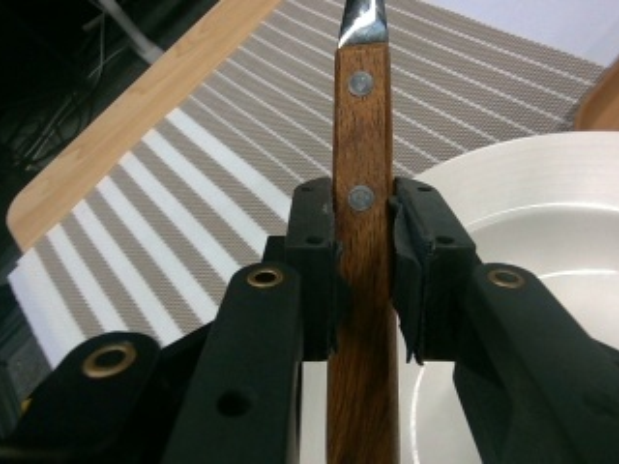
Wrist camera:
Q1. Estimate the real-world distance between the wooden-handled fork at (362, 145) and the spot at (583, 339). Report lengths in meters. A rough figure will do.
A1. About 0.07 m apart.

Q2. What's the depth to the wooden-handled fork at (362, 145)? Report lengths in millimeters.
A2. Close to 111 mm.

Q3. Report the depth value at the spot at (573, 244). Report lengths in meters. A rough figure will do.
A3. Estimated at 0.16 m.

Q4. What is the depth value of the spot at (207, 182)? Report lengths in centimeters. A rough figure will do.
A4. Approximately 26 cm.

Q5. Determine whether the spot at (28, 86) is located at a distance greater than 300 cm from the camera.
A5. no

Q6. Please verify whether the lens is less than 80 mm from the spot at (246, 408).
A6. yes

